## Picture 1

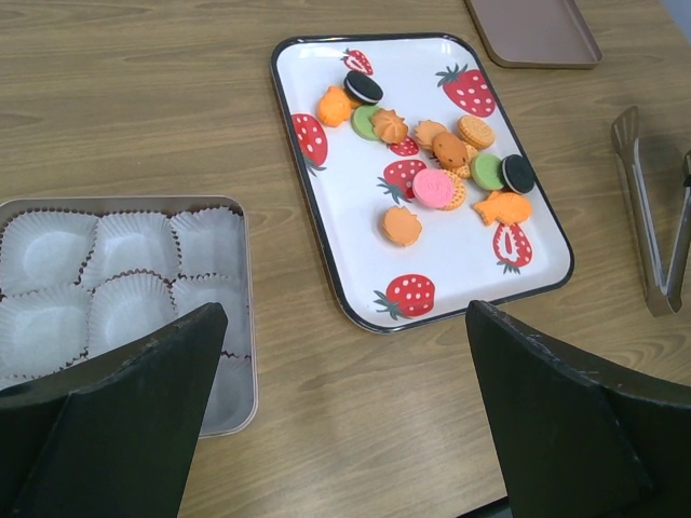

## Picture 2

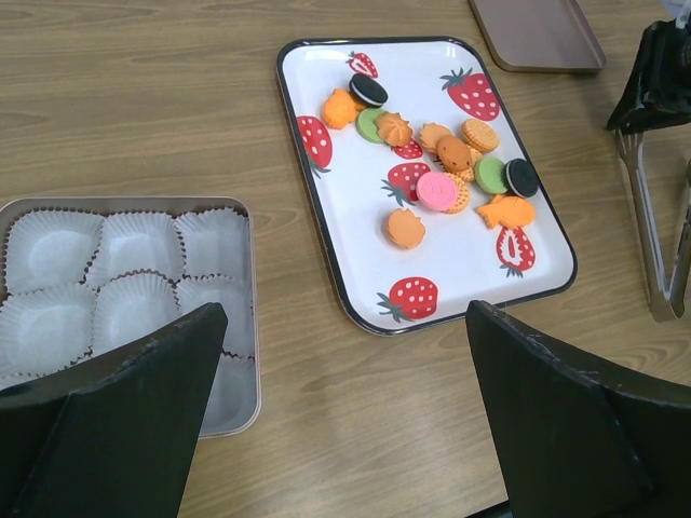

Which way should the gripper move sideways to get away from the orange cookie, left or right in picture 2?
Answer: Left
